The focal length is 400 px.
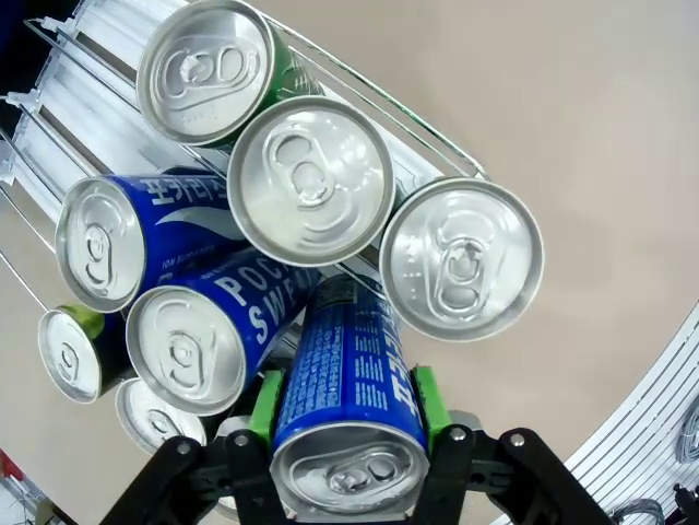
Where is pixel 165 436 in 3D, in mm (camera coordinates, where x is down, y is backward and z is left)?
(84, -166, 91)

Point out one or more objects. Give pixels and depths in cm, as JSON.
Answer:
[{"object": "blue can", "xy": [347, 384], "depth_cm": 11.2}]

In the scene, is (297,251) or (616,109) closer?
(297,251)

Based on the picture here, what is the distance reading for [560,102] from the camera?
226mm

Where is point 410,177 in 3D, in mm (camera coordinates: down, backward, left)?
(-56, -246, -38)

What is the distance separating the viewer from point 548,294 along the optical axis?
0.26 m

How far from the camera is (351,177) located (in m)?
0.12

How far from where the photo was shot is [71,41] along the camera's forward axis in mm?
238

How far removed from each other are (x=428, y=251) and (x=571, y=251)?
0.621 feet

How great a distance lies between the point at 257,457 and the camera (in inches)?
3.59

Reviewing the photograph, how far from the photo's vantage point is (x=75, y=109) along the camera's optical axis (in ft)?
0.83

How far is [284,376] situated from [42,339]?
14.1 cm

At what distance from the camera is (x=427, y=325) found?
4.87 inches

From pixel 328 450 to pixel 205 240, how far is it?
0.329 feet

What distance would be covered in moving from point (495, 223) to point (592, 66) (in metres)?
0.21

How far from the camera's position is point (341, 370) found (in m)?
0.12

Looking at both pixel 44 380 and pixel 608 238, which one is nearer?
pixel 608 238

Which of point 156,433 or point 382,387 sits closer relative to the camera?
point 382,387
